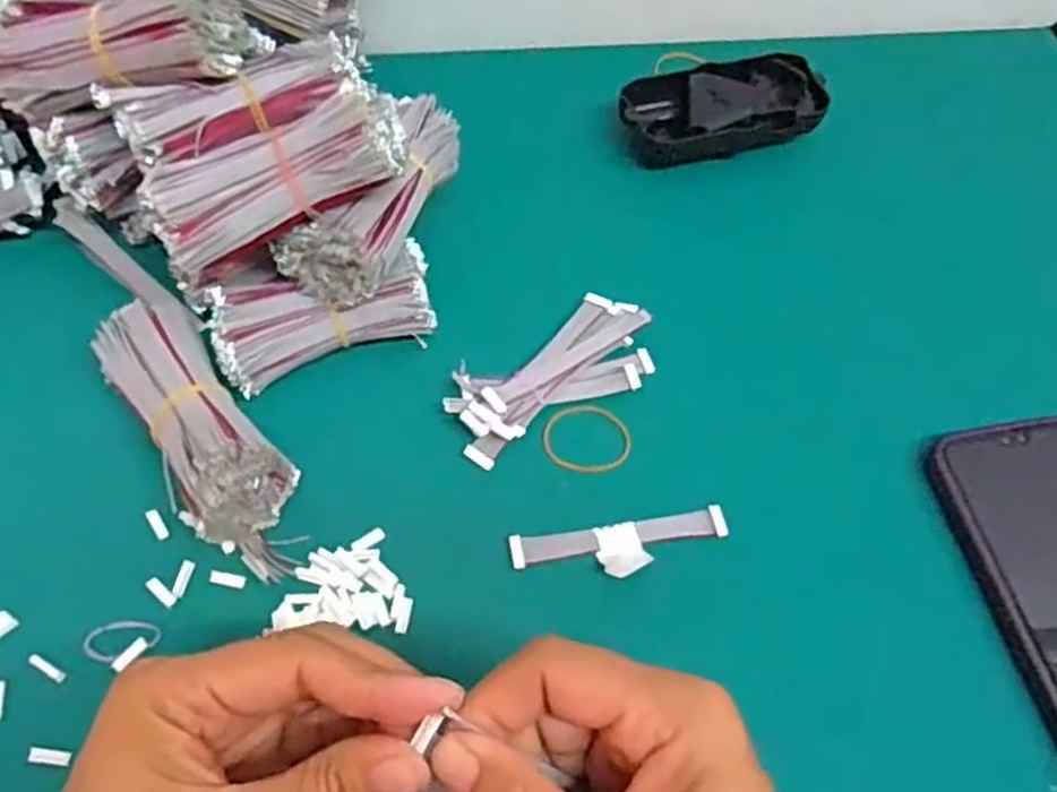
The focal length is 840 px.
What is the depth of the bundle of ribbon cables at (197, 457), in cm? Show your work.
Edge pixels: (104, 320), (292, 574)
Actual size ≈ 12.9 cm
Size in pixels = sqrt((292 - 104)^2 + (574 - 320)^2) = 316 px
Distance = focal length * actual size / size in pixels = 840 * 12.9 / 316 = 34.3 cm
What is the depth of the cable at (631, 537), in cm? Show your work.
Edge pixels: (512, 565), (729, 532)
Actual size ≈ 8.9 cm
Size in pixels = sqrt((729 - 512)^2 + (565 - 532)^2) = 219 px
Distance = focal length * actual size / size in pixels = 840 * 8.9 / 219 = 34.1 cm
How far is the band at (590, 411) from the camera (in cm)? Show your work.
Edge pixels: (541, 440), (632, 440)
Actual size ≈ 4.0 cm
Size in pixels = 632 - 541 = 91 px
Distance = focal length * actual size / size in pixels = 840 * 4.0 / 91 = 36.9 cm
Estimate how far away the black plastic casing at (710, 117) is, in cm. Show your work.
Edge pixels: (625, 130), (824, 84)
Actual size ≈ 11.4 cm
Size in pixels = sqrt((824 - 625)^2 + (130 - 84)^2) = 204 px
Distance = focal length * actual size / size in pixels = 840 * 11.4 / 204 = 46.9 cm
